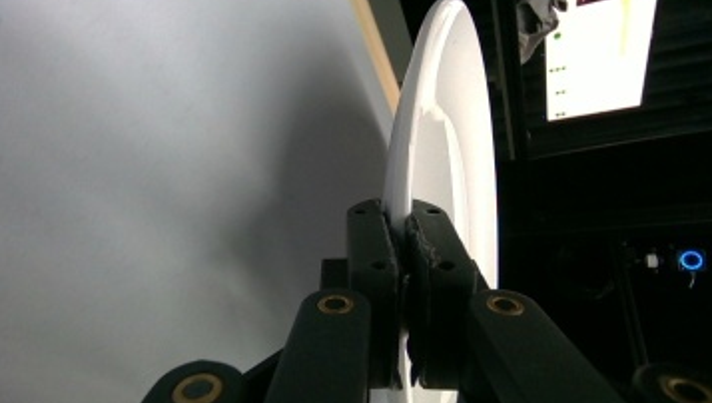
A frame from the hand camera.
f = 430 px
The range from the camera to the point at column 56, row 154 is 7.9 cm.
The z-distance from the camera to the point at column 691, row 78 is 193.7 cm.
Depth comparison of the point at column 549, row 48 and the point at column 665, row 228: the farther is the point at column 549, row 48.
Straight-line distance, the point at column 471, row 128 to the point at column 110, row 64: 18.9 cm.
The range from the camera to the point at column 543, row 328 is 6.4 cm.
